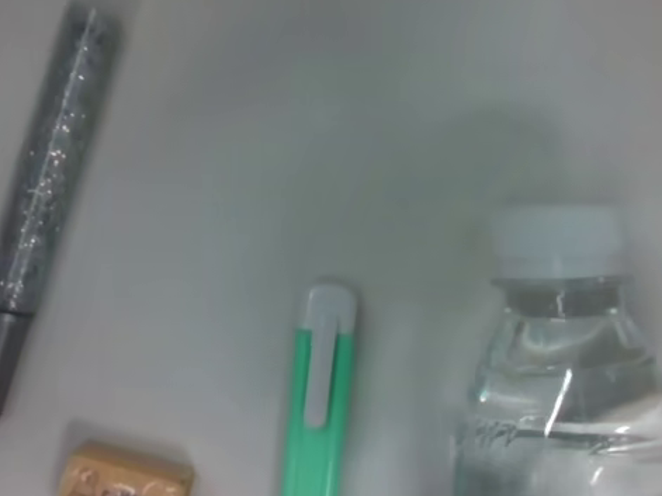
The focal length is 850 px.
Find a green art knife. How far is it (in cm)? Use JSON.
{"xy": [311, 429], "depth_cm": 22.8}
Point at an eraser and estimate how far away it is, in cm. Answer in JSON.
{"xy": [121, 489], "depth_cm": 22.7}
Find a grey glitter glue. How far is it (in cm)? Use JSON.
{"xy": [37, 191], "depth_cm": 22.6}
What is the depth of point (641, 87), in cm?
23.1
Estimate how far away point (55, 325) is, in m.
0.23
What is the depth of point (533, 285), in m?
0.23
